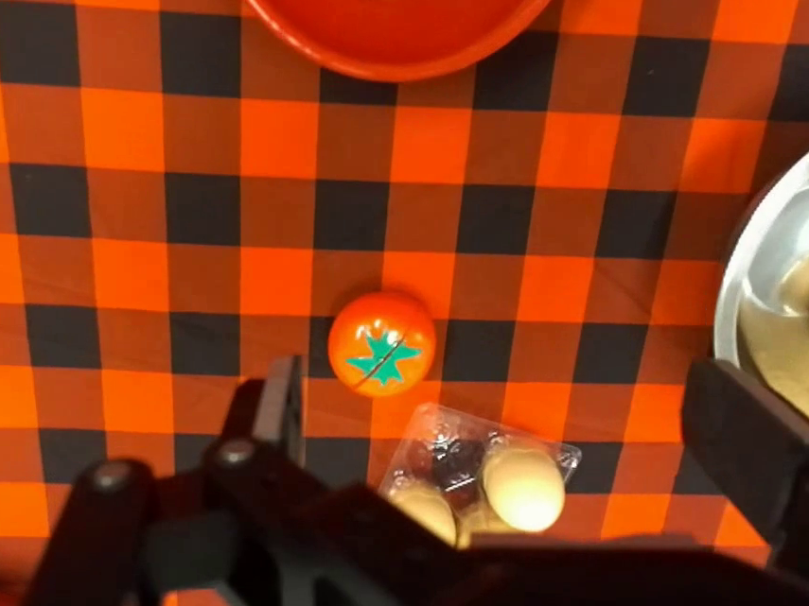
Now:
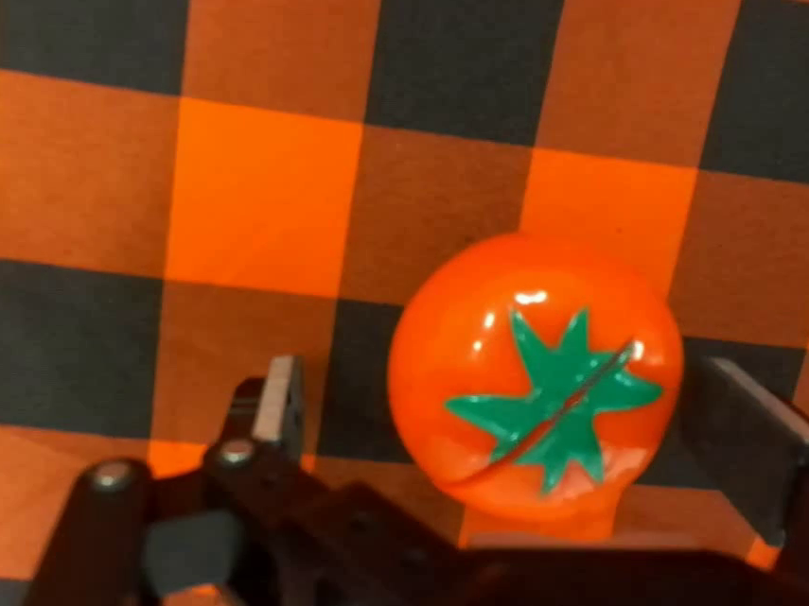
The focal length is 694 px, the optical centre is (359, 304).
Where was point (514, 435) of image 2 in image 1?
[369, 369]
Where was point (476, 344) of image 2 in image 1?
[354, 339]
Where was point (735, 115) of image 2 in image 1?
[469, 229]
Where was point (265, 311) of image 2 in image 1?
[281, 322]
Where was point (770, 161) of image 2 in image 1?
[487, 246]
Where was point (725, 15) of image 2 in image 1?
[457, 194]
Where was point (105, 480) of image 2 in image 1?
on the gripper
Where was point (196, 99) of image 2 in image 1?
[246, 247]
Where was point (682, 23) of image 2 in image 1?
[440, 197]
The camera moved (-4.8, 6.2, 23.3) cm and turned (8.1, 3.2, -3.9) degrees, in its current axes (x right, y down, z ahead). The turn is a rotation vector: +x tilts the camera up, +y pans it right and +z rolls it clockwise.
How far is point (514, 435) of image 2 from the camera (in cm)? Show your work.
Match in image 1: (369, 369)
Lens distortion: small
Without the rotation = (369, 369) rotated by (-8.1, -3.2, 3.9) degrees = (322, 469)
Shift in x = 322 − 514 = -192 px
Pixels from centre = 322 − 359 = -37 px
Depth = (focal length × move right − pixels from centre × move ahead) / shift = (694 × (-4.8) − (-37) × 23.3) / (-192) = (-3331.2 − (-862.1)) / (-192) = -2469.1 / (-192) = 12.9 cm
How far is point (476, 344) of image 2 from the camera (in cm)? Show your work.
Match in image 1: (354, 339)
Lens distortion: small
Without the rotation = (354, 339) rotated by (-8.1, -3.2, 3.9) degrees = (309, 437)
Shift in x = 309 − 476 = -167 px
Pixels from centre = 309 − 359 = -50 px
Depth = (focal length × move right − pixels from centre × move ahead) / shift = (694 × (-4.8) − (-50) × 23.3) / (-167) = (-3331.2 − (-1165)) / (-167) = -2166.2 / (-167) = 13.0 cm
